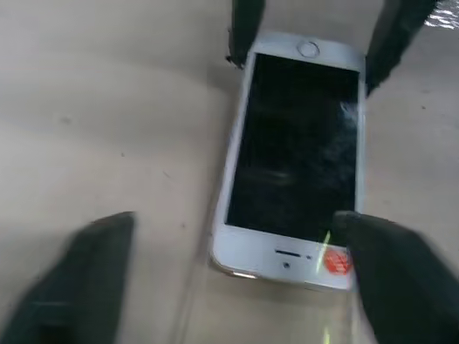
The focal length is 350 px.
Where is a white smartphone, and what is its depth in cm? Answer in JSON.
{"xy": [295, 165], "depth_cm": 13.6}
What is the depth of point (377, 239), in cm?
8.0
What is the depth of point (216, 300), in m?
0.121
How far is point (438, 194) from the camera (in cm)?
14.8
